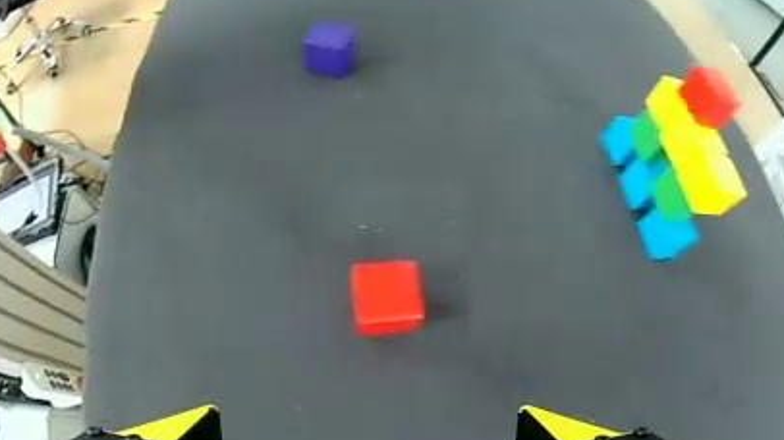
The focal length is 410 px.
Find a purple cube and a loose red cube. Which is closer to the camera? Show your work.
Purple cube: at (329, 49), depth ≈ 25.9 cm
Loose red cube: at (389, 296), depth ≈ 19.2 cm
Compare the depths: 19.2 < 25.9
Closer: loose red cube
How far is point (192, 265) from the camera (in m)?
0.219
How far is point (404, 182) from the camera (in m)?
0.252
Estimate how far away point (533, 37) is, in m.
0.333
